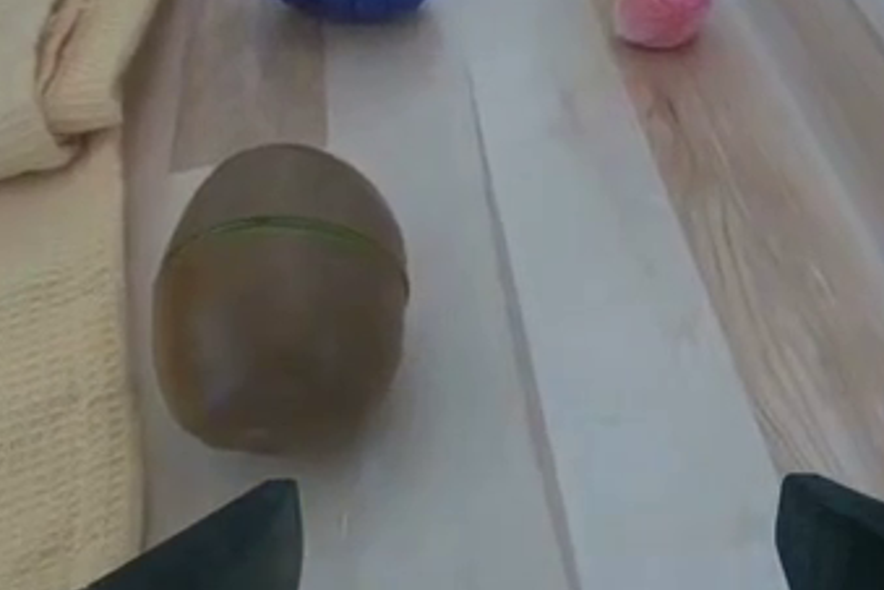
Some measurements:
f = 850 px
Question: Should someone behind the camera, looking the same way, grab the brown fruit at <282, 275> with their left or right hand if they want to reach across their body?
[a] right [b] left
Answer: a

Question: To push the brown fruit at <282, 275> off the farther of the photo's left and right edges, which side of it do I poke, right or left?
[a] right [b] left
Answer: b

